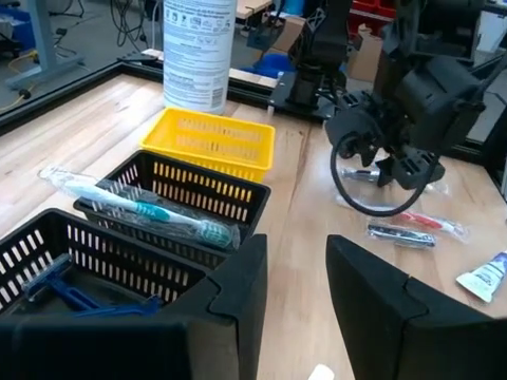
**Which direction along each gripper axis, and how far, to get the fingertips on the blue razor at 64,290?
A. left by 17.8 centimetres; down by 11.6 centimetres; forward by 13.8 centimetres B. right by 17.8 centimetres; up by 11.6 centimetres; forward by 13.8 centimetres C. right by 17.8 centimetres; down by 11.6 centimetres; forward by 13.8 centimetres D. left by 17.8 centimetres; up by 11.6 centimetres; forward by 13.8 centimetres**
A

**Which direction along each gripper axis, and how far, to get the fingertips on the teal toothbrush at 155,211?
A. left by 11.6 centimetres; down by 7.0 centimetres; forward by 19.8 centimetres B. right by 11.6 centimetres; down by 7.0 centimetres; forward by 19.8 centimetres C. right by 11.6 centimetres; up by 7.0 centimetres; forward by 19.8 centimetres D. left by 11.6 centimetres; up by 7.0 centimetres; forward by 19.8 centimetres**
A

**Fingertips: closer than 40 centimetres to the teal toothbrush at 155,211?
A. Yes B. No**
A

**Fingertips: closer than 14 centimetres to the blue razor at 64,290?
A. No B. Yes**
A

